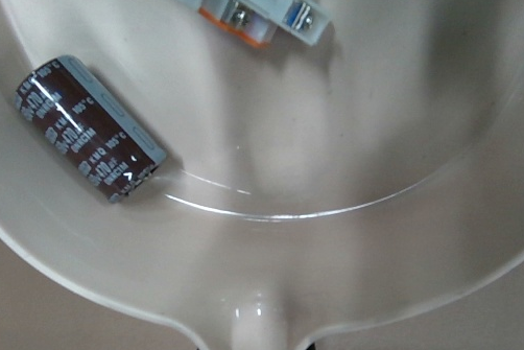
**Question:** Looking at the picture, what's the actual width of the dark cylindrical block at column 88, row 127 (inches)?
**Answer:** About 1.1 inches.

